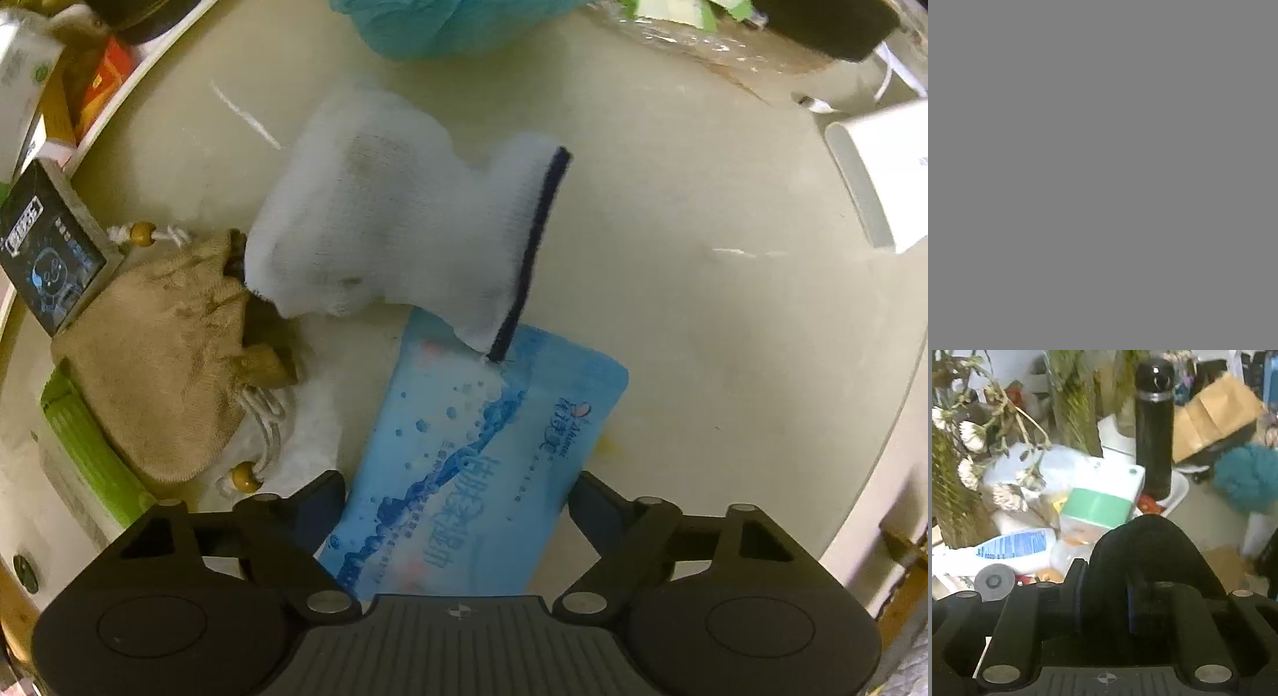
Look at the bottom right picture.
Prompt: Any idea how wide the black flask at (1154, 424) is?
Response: Maybe 57 mm.

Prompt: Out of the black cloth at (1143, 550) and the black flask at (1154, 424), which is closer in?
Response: The black cloth, by the look of it.

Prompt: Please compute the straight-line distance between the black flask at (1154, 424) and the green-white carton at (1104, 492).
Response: Straight line: 131 mm.

